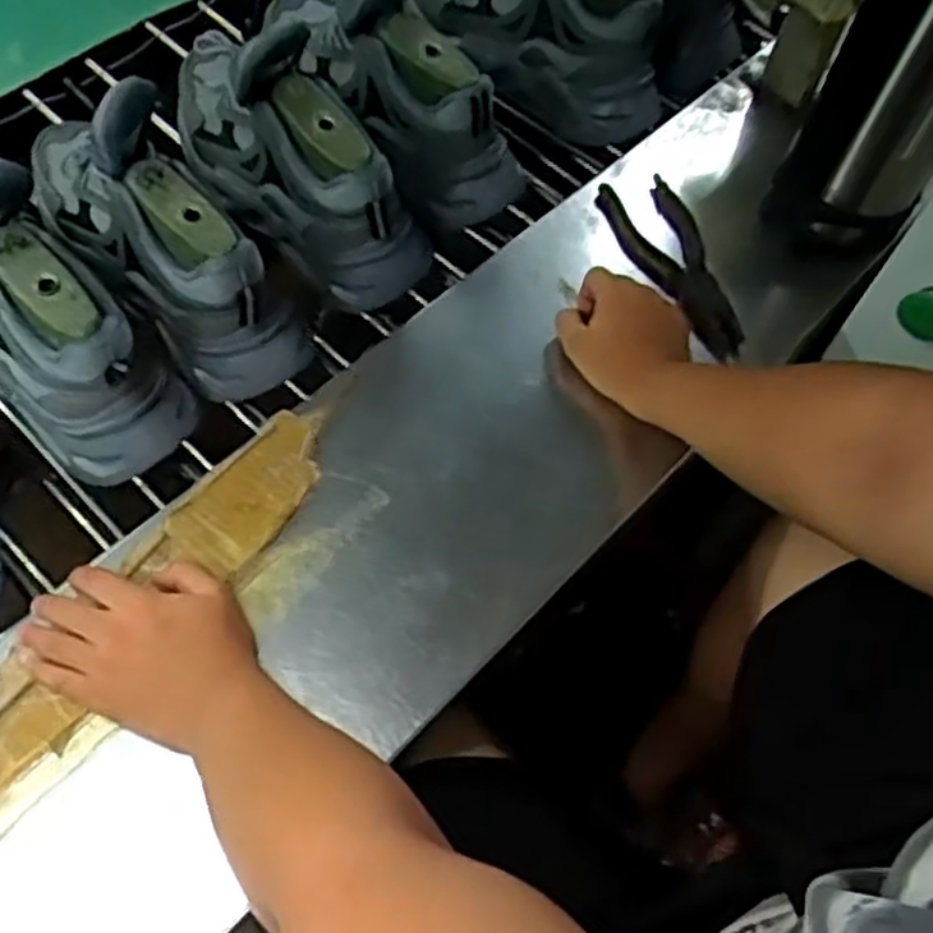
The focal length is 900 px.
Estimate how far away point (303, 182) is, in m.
0.694
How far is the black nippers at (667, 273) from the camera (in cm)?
77.0
